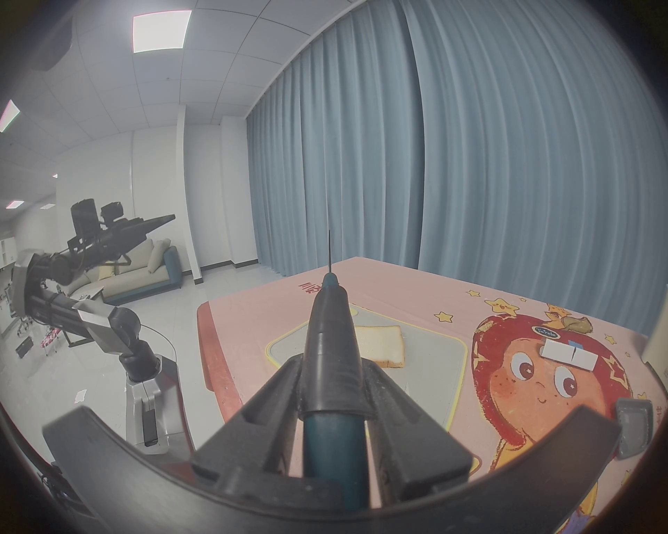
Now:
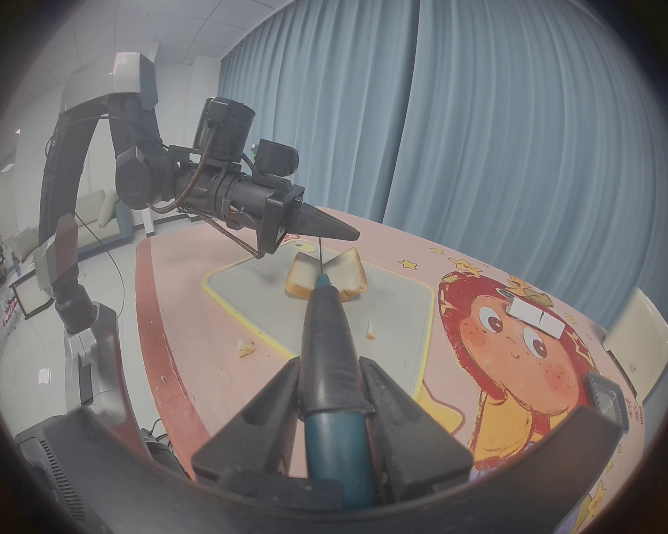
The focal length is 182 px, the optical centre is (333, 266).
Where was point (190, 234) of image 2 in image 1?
[244, 299]
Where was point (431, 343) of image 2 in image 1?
[460, 400]
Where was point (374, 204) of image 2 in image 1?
[408, 244]
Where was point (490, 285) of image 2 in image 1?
[526, 324]
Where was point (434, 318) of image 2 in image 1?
[466, 374]
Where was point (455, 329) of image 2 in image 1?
[484, 383]
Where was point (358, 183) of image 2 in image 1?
[390, 225]
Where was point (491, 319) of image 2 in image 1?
[522, 366]
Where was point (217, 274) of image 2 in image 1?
[276, 344]
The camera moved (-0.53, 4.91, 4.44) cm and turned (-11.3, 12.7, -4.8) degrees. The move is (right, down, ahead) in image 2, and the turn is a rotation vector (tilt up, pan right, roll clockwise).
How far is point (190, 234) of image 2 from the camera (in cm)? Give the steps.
Match in image 1: (244, 299)
Lens distortion: too large to triangulate
Depth by eye ~ 31.9 cm
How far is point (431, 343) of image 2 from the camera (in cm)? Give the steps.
Match in image 1: (460, 400)
Lens distortion: too large to triangulate
Depth by eye ~ 16.0 cm
